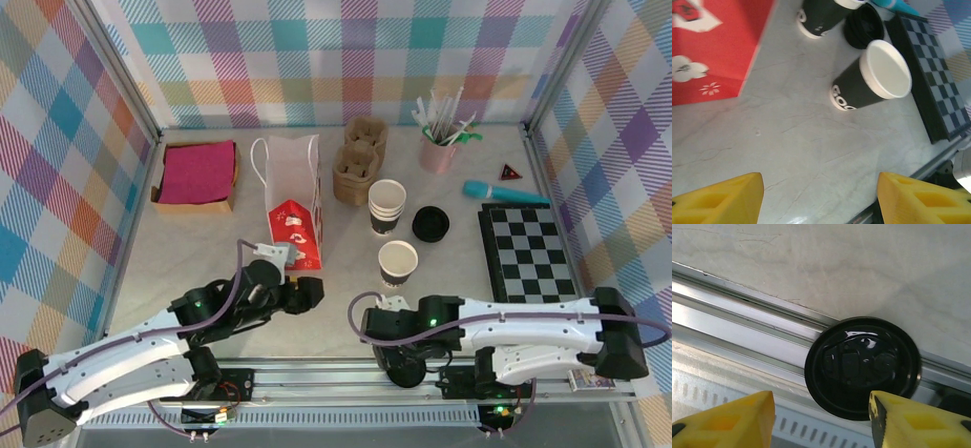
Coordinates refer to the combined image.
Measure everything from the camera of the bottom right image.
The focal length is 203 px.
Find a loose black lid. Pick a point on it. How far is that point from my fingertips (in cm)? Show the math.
Where the fingertips would meet: at (821, 401), depth ≈ 9.3 cm
Loose black lid: at (862, 368), depth ≈ 17.4 cm
Ahead = object depth − fingertip depth = 17.4 − 9.3 = 8.1 cm
Right of the fingertips ≈ 3.6 cm
Down from the fingertips ≈ 0.2 cm
Distance = √(ahead² + right² + down²) = √(8.1² + 3.6² + 0.2²) = 8.9 cm
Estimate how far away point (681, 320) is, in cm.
18.5
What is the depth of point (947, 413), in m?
0.068
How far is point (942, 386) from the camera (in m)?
0.179
